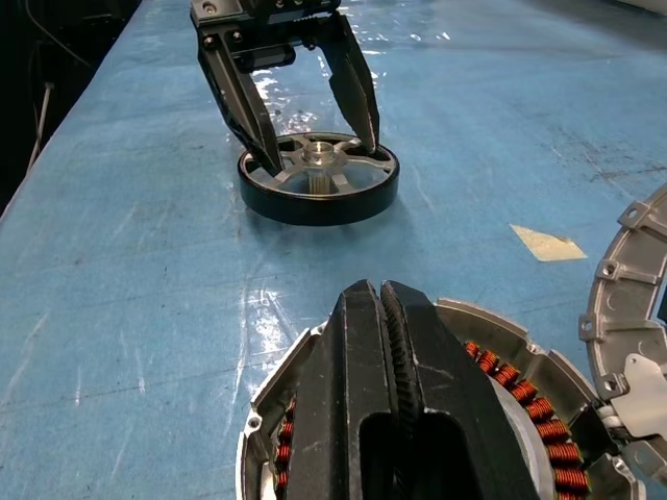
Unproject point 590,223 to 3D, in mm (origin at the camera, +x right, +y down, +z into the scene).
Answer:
(141, -16, 216)

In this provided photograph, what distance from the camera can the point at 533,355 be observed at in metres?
0.123

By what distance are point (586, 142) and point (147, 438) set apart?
1.043 feet

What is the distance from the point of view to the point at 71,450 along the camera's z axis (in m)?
0.134

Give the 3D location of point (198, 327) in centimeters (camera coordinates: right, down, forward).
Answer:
(-5.3, 3.1, 17.0)

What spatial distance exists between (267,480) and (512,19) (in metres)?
0.639

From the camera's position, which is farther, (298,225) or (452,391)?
(298,225)

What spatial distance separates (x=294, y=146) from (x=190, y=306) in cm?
11.6

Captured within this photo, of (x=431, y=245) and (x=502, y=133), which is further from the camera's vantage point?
(x=502, y=133)

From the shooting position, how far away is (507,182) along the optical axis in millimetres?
246

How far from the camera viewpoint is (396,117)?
12.50 inches

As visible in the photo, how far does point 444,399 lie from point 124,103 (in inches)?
14.74

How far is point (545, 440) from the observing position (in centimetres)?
10.9

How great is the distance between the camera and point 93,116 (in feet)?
1.081

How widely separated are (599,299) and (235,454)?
0.122 metres

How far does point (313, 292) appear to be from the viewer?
184 millimetres

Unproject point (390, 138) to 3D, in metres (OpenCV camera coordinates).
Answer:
(0.045, -0.083, 0.292)

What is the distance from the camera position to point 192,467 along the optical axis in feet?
0.426

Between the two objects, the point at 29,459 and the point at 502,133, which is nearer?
the point at 29,459

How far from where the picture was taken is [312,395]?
6.6 cm

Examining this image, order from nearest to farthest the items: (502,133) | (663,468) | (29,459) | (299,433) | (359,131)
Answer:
(299,433)
(663,468)
(29,459)
(359,131)
(502,133)

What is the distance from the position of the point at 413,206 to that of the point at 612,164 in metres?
0.145

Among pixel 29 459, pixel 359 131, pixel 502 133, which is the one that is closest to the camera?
pixel 29 459
